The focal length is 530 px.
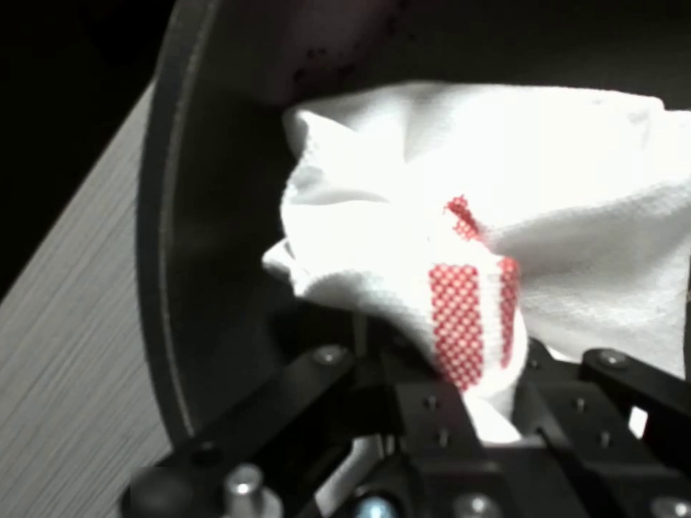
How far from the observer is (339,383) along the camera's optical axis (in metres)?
0.111

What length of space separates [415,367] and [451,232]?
3.4 cm

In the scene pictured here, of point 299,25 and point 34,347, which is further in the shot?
point 34,347

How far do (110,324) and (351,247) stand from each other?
0.342 ft

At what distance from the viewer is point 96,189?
168 mm

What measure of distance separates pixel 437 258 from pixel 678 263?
2.97 inches

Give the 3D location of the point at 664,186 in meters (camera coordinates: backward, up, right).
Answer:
(-0.130, 0.018, 0.077)

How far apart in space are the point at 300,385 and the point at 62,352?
11.8cm

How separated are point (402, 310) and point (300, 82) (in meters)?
0.079

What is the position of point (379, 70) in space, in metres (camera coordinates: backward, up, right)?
(-0.162, 0.058, 0.010)

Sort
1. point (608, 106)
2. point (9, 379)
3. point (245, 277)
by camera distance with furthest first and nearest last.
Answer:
point (9, 379) → point (245, 277) → point (608, 106)

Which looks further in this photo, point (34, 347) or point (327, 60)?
point (34, 347)

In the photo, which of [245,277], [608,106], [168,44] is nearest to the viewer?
[168,44]

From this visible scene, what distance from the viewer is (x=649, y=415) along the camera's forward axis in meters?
0.111

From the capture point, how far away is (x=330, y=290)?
0.406 feet

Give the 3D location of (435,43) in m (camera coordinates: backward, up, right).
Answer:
(-0.161, 0.065, 0.027)

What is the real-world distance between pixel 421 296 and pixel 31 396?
6.12 inches

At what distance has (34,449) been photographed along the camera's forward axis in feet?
0.637

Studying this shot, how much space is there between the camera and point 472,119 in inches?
5.79

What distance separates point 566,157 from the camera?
13.9 cm

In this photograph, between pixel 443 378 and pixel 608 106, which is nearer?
pixel 443 378

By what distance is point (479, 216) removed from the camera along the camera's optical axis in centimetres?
13.2

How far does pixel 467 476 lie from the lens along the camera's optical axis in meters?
0.077
